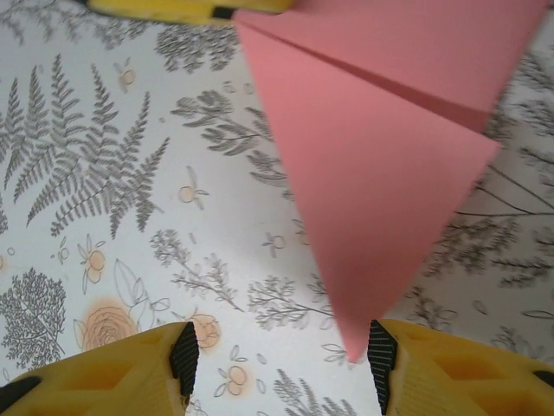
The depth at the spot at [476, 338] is 12.2 centimetres.
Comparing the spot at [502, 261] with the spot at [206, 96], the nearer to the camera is the spot at [502, 261].
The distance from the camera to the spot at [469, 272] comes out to 12.4 centimetres.
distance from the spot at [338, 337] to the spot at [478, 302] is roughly 5.5 centimetres
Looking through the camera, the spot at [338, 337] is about 13.9 centimetres away.
